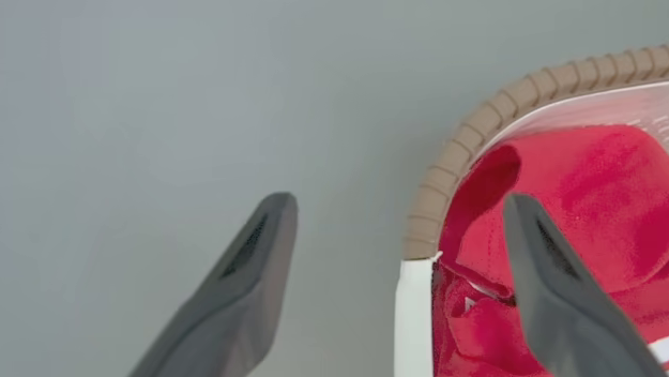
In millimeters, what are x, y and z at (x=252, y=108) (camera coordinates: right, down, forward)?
(-43, -43, 283)

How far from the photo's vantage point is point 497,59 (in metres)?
0.285

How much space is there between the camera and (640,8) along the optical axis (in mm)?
289

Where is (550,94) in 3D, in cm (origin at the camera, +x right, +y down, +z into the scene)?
(6.7, -2.9, 15.7)

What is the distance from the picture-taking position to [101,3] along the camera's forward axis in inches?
11.27

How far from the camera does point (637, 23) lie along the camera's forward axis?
288mm

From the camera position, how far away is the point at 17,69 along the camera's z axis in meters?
0.281

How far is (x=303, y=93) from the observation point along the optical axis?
0.929 ft

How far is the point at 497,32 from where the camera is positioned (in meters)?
0.287

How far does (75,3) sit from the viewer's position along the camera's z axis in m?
0.285

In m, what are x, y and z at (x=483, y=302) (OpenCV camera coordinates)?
(0.050, 0.038, 0.172)

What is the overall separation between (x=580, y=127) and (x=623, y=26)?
155 mm

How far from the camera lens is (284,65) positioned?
0.935 feet

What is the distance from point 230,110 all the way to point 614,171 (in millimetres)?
191
